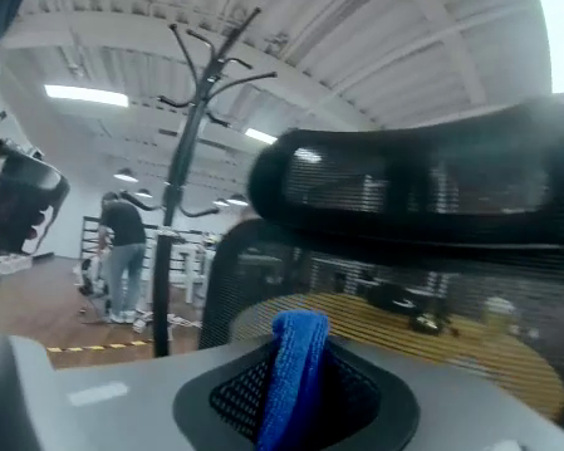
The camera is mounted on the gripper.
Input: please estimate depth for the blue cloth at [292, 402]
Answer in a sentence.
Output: The camera is 65 mm from the blue cloth at [292, 402].
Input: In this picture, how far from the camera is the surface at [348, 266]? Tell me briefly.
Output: Roughly 192 mm.
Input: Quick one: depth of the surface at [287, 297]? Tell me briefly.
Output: 224 mm, roughly.
